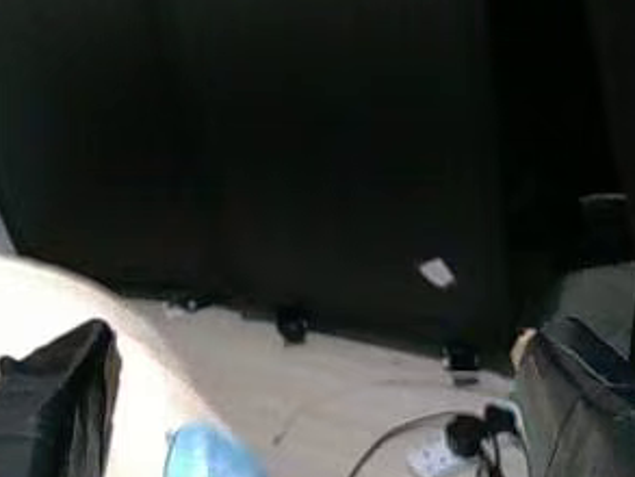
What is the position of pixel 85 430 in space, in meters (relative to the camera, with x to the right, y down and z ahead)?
(-0.024, 0.020, 0.089)

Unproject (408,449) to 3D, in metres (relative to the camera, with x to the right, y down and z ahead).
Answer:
(0.118, 0.280, 1.190)

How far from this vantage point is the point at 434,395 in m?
1.271

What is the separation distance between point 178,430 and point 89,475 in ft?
1.863

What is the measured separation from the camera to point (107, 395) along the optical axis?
0.339 ft

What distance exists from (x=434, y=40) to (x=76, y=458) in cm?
96.2

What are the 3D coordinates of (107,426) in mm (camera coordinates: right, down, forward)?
(-25, 22, 104)

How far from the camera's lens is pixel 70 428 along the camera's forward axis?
0.082 meters

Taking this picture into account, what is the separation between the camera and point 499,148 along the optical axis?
1.065 m

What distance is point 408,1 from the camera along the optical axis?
0.990 meters

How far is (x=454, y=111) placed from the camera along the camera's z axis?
104.8 cm

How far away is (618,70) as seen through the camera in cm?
73.1

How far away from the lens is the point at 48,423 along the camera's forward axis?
0.079 m

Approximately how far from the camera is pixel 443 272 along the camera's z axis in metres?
1.210
